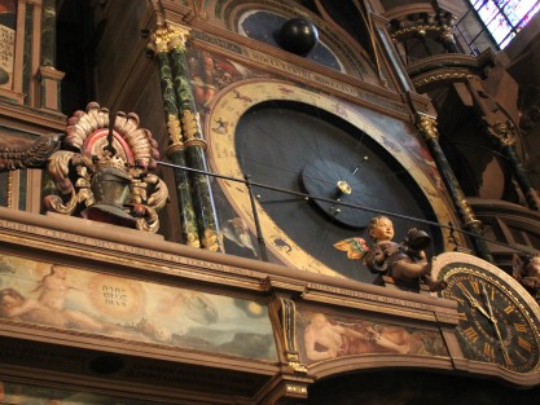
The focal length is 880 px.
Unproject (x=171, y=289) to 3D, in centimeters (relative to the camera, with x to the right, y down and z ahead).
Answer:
(-53, 47, 469)

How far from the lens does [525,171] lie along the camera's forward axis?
12007 mm

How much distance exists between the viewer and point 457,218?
9030 millimetres

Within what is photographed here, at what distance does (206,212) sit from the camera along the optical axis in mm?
6810

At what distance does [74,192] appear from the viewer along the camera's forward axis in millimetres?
4942

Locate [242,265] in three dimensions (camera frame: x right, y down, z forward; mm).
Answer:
(-155, 362, 4985)

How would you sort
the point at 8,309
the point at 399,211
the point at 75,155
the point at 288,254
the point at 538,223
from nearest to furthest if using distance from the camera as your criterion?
the point at 8,309 → the point at 75,155 → the point at 288,254 → the point at 399,211 → the point at 538,223

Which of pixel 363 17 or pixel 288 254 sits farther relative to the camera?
pixel 363 17

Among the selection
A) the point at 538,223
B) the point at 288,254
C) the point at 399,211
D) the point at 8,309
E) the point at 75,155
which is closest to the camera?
the point at 8,309

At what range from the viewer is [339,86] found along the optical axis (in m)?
9.69

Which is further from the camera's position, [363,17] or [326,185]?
[363,17]

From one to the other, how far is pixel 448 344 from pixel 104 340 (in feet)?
7.83

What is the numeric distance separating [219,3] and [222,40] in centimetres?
97

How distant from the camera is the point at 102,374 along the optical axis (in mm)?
4465

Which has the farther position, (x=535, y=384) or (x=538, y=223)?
(x=538, y=223)

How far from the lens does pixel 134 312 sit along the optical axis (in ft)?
14.6

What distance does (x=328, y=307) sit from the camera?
519 cm

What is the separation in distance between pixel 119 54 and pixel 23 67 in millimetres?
1830

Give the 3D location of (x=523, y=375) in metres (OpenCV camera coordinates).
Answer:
(1.66, 1.14, 5.84)

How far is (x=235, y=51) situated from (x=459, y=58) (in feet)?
15.8

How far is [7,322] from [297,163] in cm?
468

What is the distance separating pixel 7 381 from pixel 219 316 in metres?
1.17

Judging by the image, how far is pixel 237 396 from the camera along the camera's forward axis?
15.9 feet
